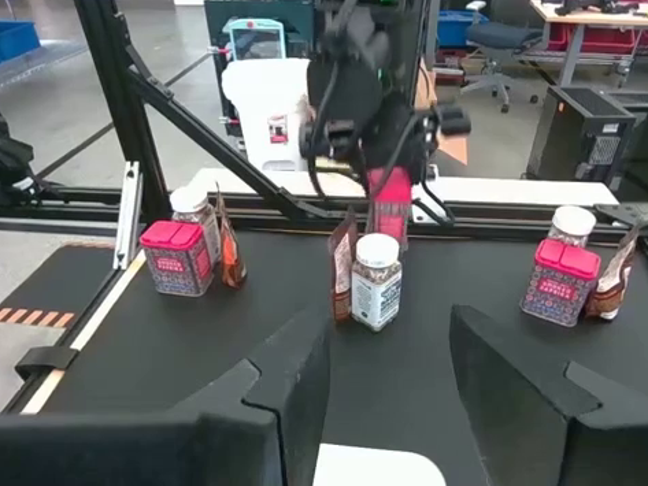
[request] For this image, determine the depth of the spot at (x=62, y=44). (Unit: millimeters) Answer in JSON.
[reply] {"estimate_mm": 4414}
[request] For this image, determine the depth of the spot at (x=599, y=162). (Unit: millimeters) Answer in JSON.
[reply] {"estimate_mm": 2052}
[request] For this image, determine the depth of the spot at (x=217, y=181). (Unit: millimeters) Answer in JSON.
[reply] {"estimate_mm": 803}
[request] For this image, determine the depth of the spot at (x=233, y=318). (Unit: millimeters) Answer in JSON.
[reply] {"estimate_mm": 539}
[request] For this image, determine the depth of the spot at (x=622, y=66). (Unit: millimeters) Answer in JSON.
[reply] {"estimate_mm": 3925}
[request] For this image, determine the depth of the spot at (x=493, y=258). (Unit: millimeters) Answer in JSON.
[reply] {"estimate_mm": 610}
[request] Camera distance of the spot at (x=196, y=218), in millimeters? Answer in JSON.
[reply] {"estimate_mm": 557}
